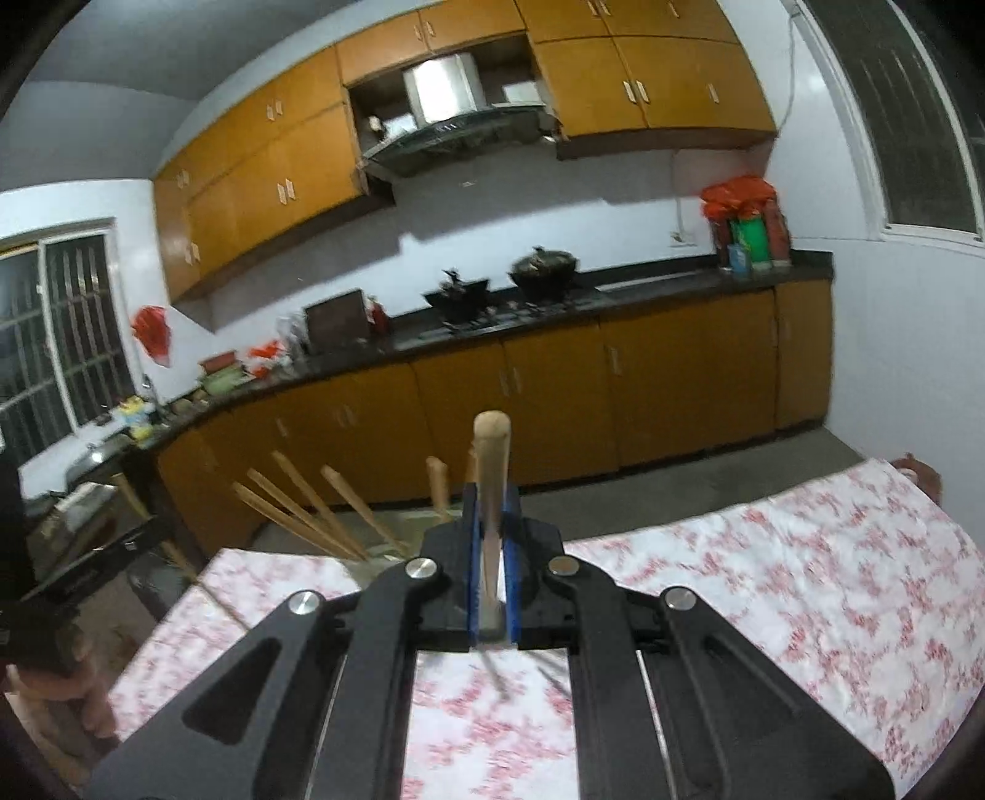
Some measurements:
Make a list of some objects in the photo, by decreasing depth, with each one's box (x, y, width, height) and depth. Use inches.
1. wooden cabinet: [188, 177, 53, 100]; 61.0 in
2. wooden cabinet: [503, 321, 116, 165]; 60.4 in
3. wooden cabinet: [412, 342, 102, 149]; 59.9 in
4. wooden cabinet: [156, 430, 107, 127]; 56.8 in
5. green container: [731, 216, 40, 55]; 55.3 in
6. wooden cabinet: [271, 105, 92, 120]; 55.3 in
7. wooden cabinet: [602, 292, 174, 174]; 54.6 in
8. range hood: [363, 52, 194, 128]; 48.4 in
9. wooden cabinet: [776, 281, 56, 148]; 46.9 in

